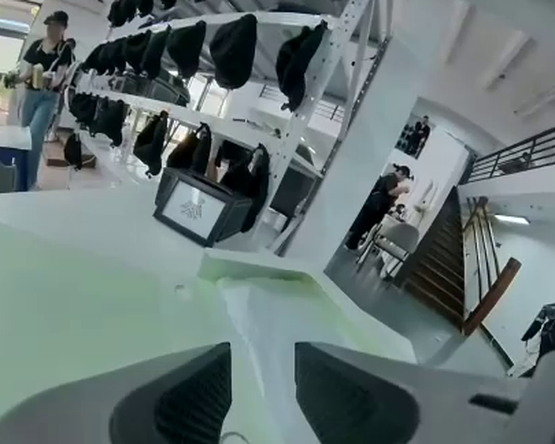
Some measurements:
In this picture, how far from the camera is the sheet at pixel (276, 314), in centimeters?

26.8 centimetres

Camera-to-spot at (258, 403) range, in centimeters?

15.6 centimetres

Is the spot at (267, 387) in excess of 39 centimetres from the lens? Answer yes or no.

no

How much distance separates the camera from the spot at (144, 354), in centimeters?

15.1 centimetres

